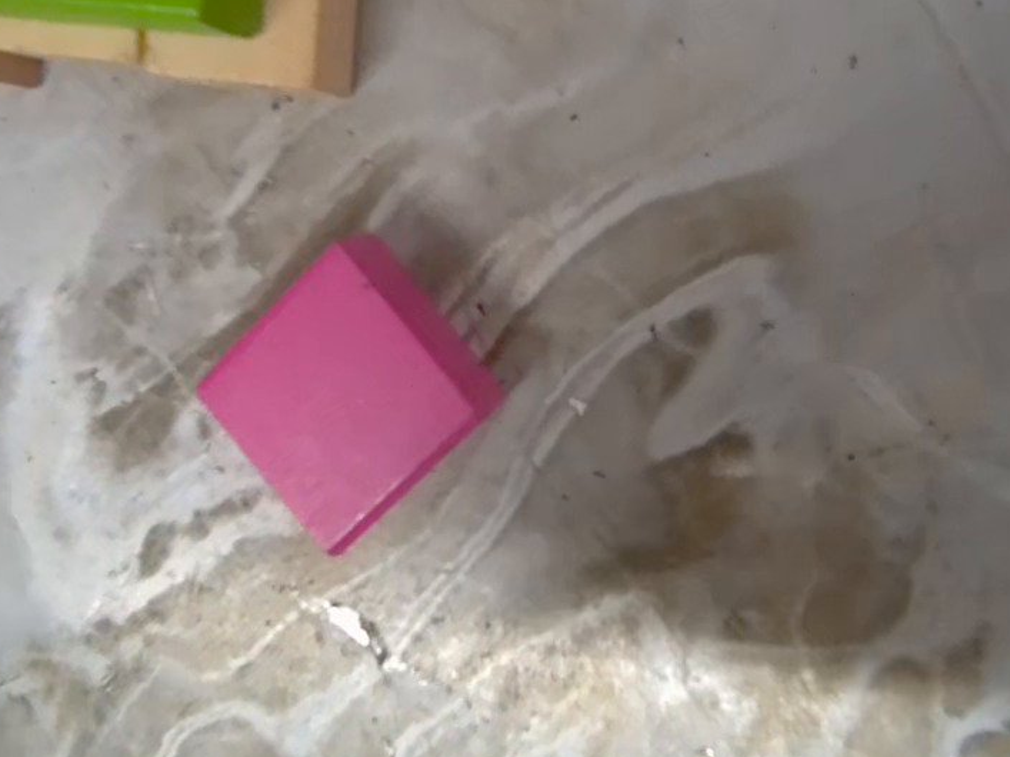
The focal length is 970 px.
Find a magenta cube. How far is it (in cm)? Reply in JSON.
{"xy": [349, 392], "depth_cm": 13.0}
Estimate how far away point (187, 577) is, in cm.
15.5
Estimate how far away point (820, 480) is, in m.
0.136
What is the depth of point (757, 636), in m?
0.141
